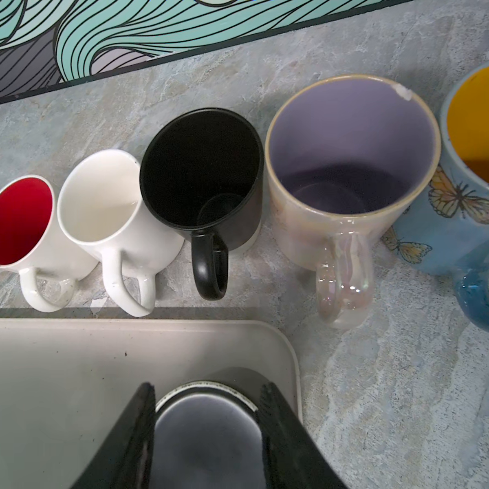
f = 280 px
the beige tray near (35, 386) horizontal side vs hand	left
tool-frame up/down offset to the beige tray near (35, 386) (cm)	down: 16.0
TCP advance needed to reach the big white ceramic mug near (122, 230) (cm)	12.6
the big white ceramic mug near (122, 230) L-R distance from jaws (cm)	left: 6.0
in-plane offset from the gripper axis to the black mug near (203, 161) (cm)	right: 0.2, then up: 3.6
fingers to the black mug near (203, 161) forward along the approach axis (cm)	18.2
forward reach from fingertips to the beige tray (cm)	12.6
